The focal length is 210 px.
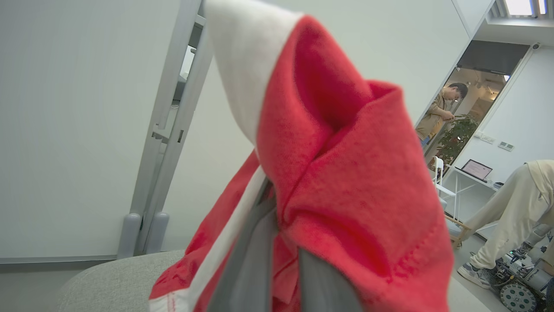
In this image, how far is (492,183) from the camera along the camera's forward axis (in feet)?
8.04

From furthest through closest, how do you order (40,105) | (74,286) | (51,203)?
(51,203), (40,105), (74,286)

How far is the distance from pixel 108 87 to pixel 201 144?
8.86 inches

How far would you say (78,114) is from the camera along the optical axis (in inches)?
16.57

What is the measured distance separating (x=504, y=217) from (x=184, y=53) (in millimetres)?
2194

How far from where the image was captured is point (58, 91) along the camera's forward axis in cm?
38.8

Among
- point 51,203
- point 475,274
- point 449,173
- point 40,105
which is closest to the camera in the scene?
point 40,105

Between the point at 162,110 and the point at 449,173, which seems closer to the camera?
the point at 162,110

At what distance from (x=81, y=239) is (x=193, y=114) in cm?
45.5

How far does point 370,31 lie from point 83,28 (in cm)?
68.3

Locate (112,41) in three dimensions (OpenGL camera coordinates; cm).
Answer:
(-30.9, 24.3, -38.8)

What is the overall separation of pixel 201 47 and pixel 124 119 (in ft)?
0.76

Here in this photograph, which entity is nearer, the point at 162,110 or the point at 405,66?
the point at 162,110

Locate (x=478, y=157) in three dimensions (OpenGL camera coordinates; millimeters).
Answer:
(2740, 188, -2814)

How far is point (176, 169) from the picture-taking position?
573 mm

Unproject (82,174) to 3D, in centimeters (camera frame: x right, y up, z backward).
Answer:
(-44.8, -0.9, -47.9)

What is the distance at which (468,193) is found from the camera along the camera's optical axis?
261.9cm

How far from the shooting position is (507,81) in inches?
106.49

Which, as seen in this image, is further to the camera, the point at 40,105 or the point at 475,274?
the point at 475,274

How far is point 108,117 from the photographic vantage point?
44.7cm

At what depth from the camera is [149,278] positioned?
1.083 ft

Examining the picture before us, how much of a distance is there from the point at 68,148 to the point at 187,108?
263 millimetres

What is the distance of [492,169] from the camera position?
8.677ft
